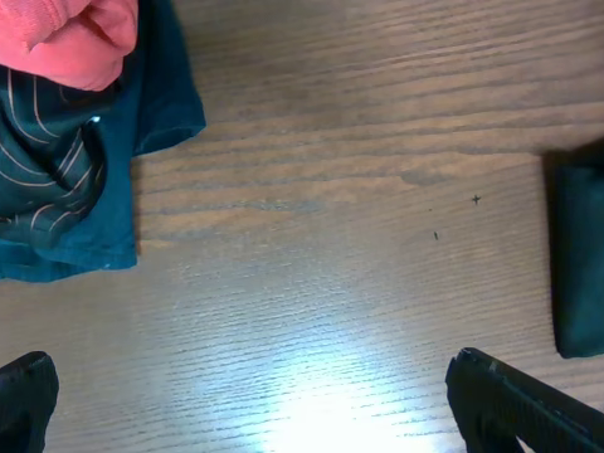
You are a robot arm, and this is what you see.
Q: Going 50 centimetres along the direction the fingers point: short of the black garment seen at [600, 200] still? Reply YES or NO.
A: NO
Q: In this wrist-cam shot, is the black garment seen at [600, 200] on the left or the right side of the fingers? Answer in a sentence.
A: Relative to the gripper, the black garment seen at [600, 200] is on the right.
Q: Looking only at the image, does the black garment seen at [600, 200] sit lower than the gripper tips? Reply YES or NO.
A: NO.
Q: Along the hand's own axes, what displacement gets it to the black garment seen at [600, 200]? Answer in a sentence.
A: The TCP reaches the black garment seen at [600, 200] after a tool-frame translation of 24.3 centimetres right, 3.6 centimetres down and 19.2 centimetres forward.
